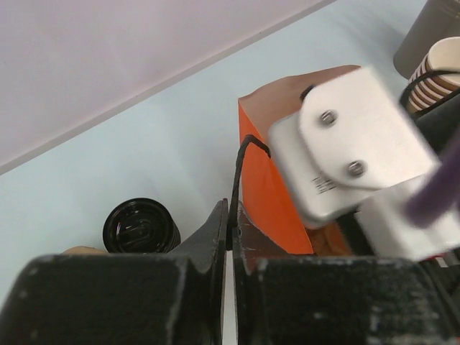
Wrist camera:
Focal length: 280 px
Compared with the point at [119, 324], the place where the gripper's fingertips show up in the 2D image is higher.
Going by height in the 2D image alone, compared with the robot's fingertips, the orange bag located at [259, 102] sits higher.
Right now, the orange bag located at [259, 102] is 0.12 metres from the gripper tips.
